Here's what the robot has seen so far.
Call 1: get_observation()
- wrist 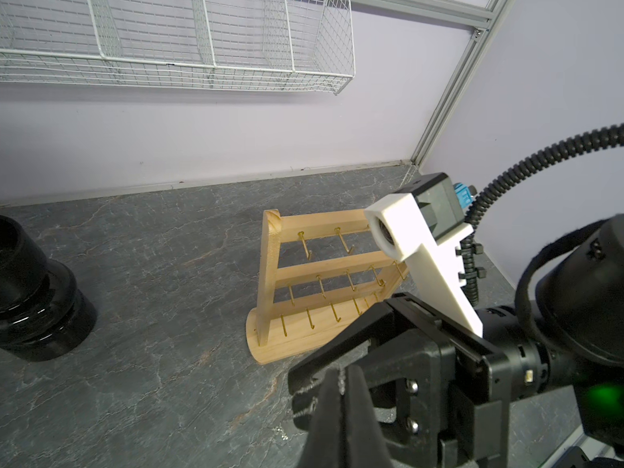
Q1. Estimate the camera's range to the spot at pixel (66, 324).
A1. about 388 millimetres

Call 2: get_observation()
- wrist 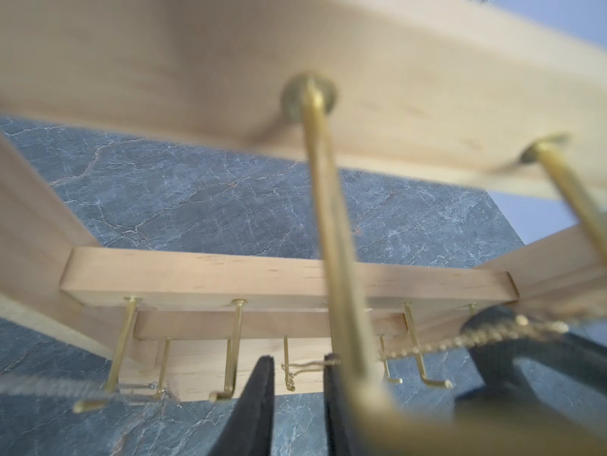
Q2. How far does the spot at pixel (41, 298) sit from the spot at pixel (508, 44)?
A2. about 133 millimetres

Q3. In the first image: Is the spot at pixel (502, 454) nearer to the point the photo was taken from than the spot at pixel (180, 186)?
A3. yes

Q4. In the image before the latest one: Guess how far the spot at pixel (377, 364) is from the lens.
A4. about 129 millimetres

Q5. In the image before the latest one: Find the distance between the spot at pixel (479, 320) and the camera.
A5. about 156 millimetres

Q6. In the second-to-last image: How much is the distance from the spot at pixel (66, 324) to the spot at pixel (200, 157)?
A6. about 381 millimetres

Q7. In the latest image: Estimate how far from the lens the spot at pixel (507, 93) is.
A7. about 50 millimetres

